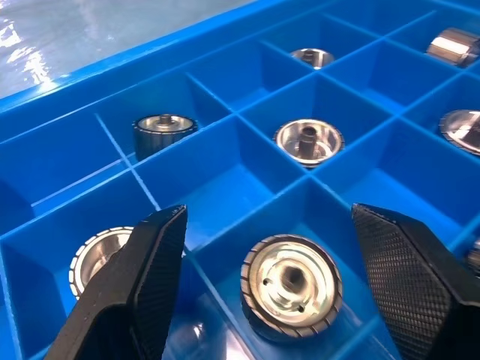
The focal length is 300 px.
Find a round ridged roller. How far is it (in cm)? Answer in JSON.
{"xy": [155, 133], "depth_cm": 15.9}
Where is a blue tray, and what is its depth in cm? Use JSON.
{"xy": [73, 181], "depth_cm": 17.2}
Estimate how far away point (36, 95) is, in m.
0.139
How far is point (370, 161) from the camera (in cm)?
16.6
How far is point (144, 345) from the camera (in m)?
0.065
